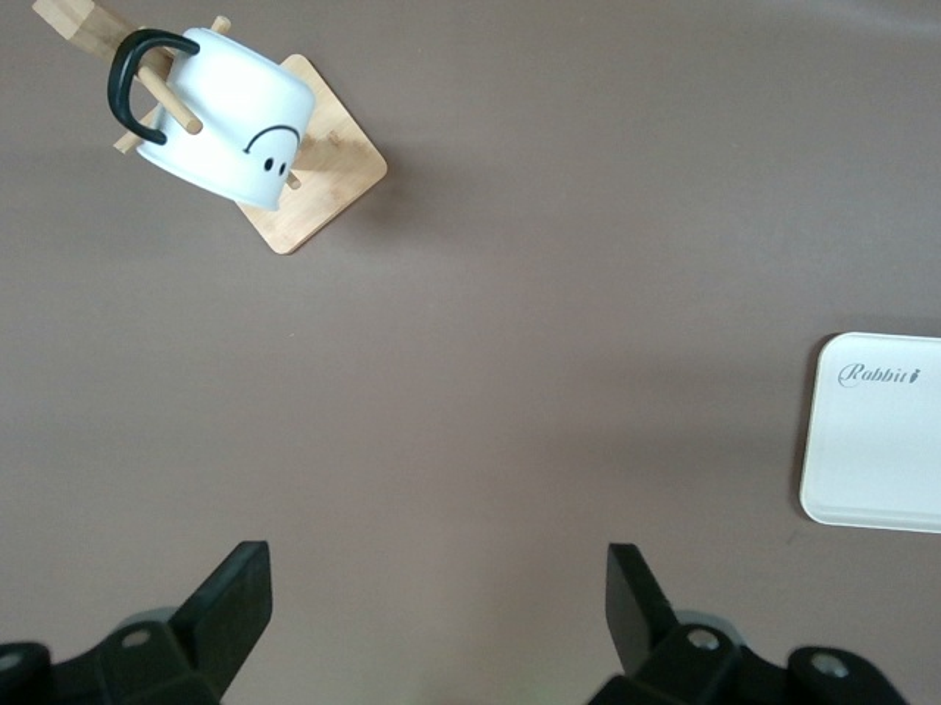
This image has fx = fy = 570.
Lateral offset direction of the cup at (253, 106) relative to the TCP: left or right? left
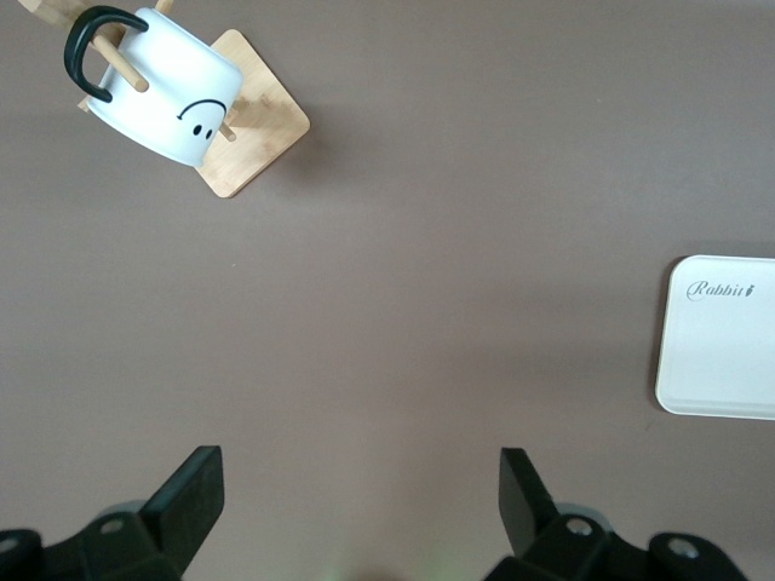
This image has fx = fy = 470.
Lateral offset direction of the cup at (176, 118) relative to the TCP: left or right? left
